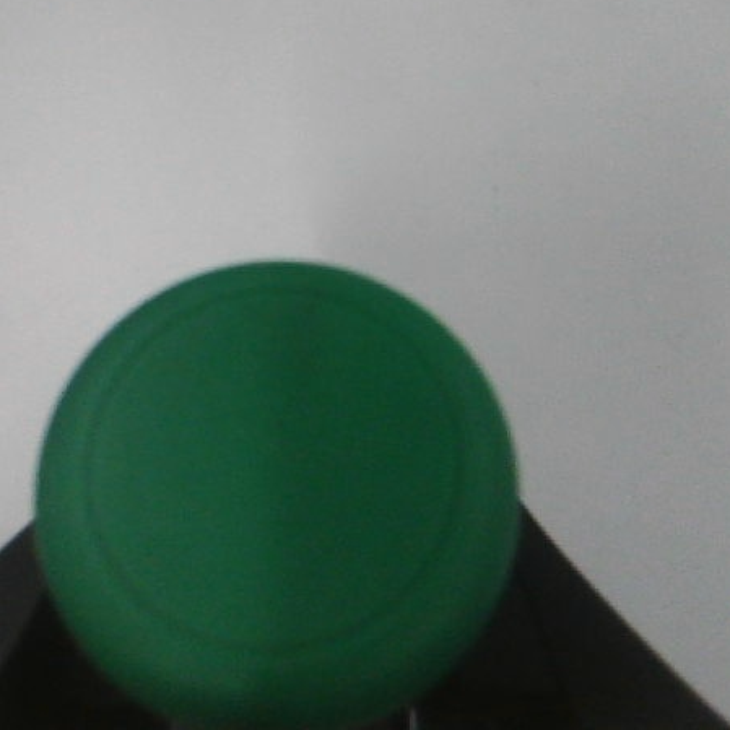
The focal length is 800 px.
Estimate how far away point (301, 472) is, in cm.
6.7
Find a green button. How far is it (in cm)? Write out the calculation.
Pixel: (278, 501)
Endpoints: (36, 495), (516, 495)
Span in the image = 516 - 36 = 480 px
Actual span: about 4.0 cm
Depth = focal length * actual span / span in the image = 800 * 4.0 / 480 = 6.7 cm
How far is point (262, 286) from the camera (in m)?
0.08
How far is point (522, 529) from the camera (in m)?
0.09
